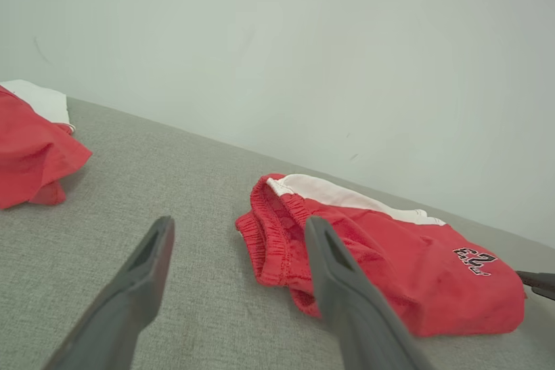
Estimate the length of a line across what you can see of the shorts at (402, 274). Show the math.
Actual size ≈ 25.5 cm
Opposite edges: (235, 222), (523, 312)
Apparent size = √((523 − 235)² + (312 − 222)²) = 302 px
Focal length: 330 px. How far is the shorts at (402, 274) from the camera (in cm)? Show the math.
Depth = focal length × actual size ÷ apparent size = 330 × 25.5 ÷ 302 = 27.9 cm
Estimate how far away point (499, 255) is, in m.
0.43
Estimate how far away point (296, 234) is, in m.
0.24
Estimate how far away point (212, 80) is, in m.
0.55
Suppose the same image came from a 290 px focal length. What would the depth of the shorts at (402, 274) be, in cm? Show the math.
Depth = focal length × actual size ÷ apparent size = 290 × 25.5 ÷ 302 = 24.5 cm
